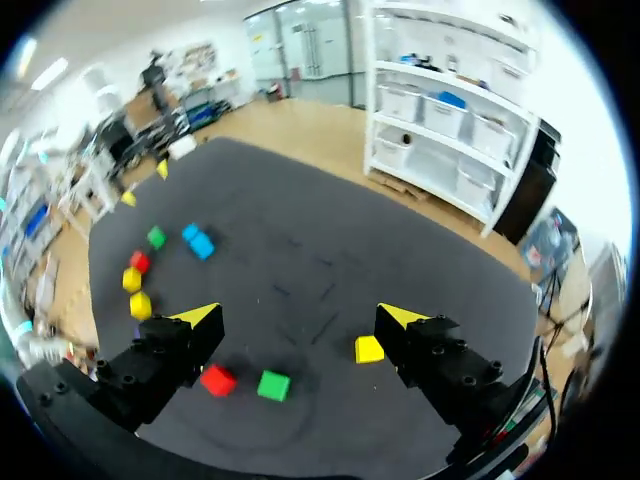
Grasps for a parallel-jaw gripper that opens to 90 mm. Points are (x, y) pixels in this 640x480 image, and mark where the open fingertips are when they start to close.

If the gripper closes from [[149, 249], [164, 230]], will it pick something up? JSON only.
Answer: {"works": true}

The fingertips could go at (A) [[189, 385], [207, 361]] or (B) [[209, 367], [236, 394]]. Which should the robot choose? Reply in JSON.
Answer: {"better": "B", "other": "misses"}

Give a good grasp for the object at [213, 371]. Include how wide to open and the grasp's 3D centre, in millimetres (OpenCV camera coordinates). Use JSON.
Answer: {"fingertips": [[214, 360], [231, 400]], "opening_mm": 62, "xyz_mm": [-111, 196, 214]}

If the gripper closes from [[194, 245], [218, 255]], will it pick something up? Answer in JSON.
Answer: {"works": false, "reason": "finger_hits_object"}

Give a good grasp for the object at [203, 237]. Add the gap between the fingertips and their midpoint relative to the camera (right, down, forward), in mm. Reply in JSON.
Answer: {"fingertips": [[189, 252], [208, 235]], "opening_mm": 53, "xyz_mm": [-210, 21, 378]}

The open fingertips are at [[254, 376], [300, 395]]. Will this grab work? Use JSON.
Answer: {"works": true}

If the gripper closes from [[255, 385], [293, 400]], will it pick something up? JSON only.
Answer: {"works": true}

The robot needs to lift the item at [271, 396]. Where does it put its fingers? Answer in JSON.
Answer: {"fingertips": [[257, 379], [297, 391]]}

